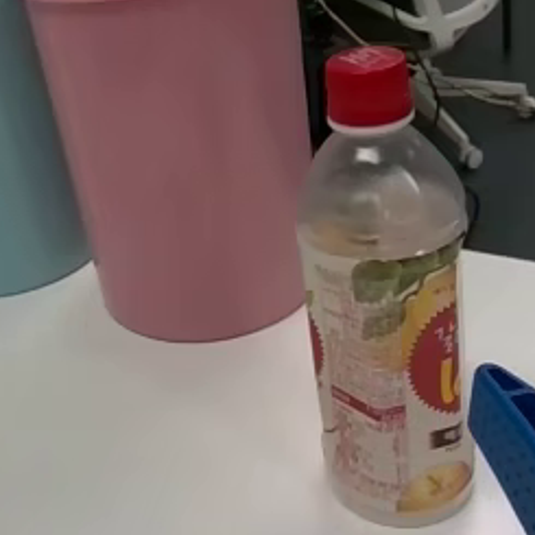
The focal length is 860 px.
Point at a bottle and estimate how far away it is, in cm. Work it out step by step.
Pixel: (387, 328)
Endpoints: (306, 291), (459, 285)
Apparent span = √((459 - 306)² + (291 - 285)²) = 153 px
Actual span ≈ 6.0 cm
Distance = focal length × actual span / apparent span = 860 × 6.0 / 153 = 33.7 cm
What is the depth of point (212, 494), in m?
0.41
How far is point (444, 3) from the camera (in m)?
2.36
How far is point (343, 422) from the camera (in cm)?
37.1
